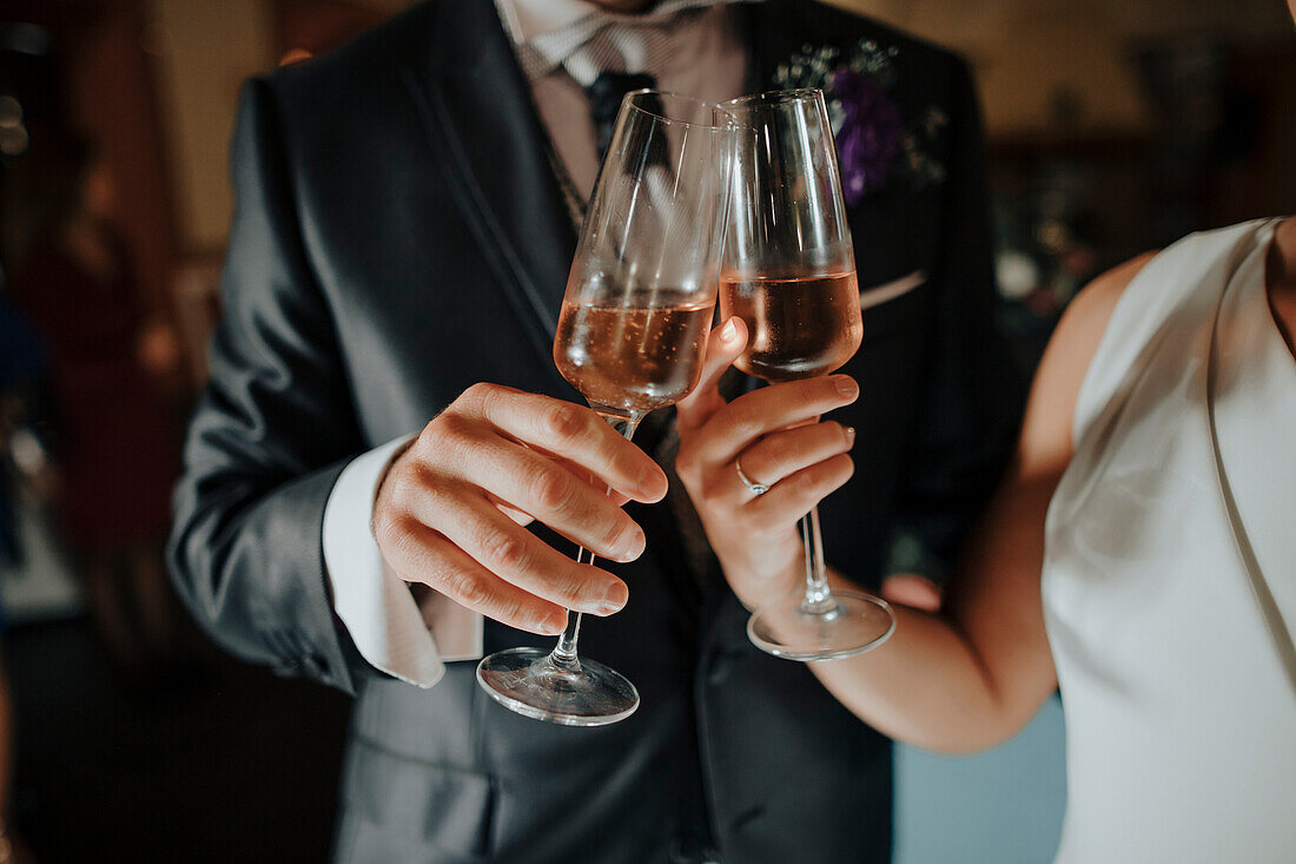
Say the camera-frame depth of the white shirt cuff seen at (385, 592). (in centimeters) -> Along the camera's viewing axis, the white shirt cuff seen at (385, 592) is 38.9 centimeters out.
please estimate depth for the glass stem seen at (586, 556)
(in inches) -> The depth of the glass stem seen at (586, 556) is 14.7 inches.
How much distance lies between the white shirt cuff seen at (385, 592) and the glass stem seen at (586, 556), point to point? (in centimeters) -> The vector from the white shirt cuff seen at (385, 592) to the glass stem seen at (586, 556) has a length of 7.7 centimeters.
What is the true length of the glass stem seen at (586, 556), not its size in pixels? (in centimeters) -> The object referred to as the glass stem seen at (586, 556) is roughly 9.7 centimeters long.
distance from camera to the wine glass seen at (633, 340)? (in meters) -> The wine glass seen at (633, 340) has a depth from the camera of 0.346 meters.
